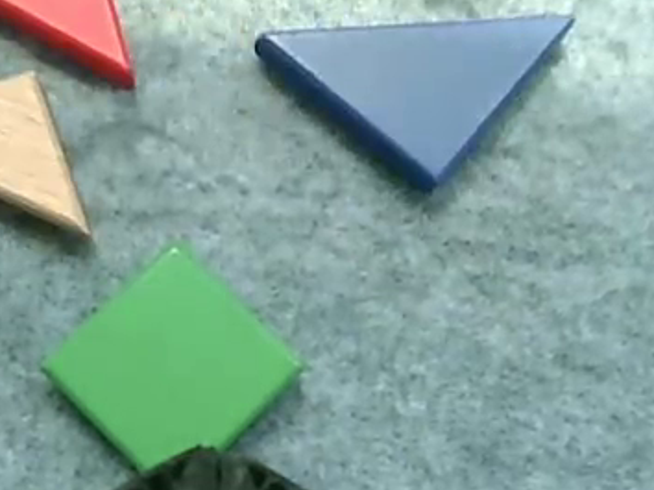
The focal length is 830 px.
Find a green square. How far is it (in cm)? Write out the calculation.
Location: (170, 368)
Edge pixels: (105, 434), (239, 301)
Apparent size = √((239 − 105)² + (434 − 301)²) = 189 px
Physical size ≈ 3.5 cm
Depth = focal length × physical size / apparent size = 830 × 3.5 / 189 = 15.4 cm
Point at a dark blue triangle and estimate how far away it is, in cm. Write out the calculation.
Location: (416, 91)
Edge pixels: (413, 25), (422, 187)
Apparent size = √((422 − 413)² + (187 − 25)²) = 162 px
Physical size ≈ 3.5 cm
Depth = focal length × physical size / apparent size = 830 × 3.5 / 162 = 17.9 cm
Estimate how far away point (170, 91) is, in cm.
17.5
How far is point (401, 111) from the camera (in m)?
0.168
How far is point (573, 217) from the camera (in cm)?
17.7
